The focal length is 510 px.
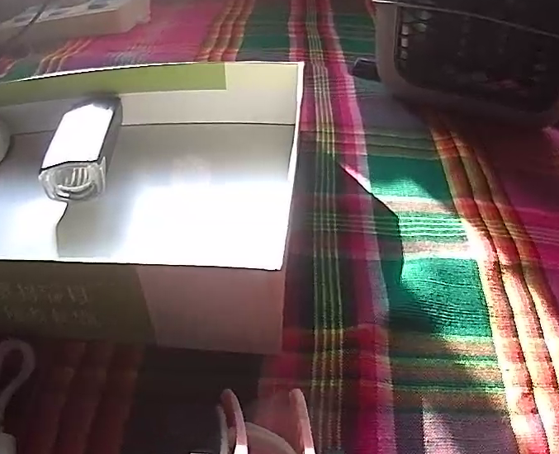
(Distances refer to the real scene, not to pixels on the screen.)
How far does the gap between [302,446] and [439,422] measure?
4.2 cm

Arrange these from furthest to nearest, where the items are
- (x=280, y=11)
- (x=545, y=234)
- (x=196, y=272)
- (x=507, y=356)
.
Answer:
(x=280, y=11)
(x=545, y=234)
(x=507, y=356)
(x=196, y=272)

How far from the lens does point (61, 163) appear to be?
194mm

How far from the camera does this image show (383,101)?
11.40 inches

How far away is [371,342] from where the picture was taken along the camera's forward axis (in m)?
0.151

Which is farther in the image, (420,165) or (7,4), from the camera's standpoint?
(7,4)

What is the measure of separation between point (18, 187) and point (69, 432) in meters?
0.140

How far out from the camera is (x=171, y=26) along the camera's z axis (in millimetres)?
424

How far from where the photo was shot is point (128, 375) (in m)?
0.141

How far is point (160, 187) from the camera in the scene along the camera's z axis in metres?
0.214

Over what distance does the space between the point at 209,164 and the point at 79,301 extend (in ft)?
0.347

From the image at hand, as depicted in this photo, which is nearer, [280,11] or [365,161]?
[365,161]

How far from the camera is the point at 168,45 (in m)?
0.378

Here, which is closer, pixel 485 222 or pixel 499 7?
pixel 485 222

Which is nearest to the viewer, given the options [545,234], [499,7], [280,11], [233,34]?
[545,234]

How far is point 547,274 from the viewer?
178 millimetres

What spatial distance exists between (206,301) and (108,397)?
4.2 cm

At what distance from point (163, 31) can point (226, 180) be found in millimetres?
260

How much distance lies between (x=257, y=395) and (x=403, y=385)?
0.043 m

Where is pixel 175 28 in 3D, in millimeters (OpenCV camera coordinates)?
(-88, -179, 420)

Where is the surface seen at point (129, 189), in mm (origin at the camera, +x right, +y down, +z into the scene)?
(-64, -18, 214)

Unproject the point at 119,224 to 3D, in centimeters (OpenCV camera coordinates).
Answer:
(-6.3, -0.3, 19.6)

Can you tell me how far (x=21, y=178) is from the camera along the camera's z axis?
0.747 ft
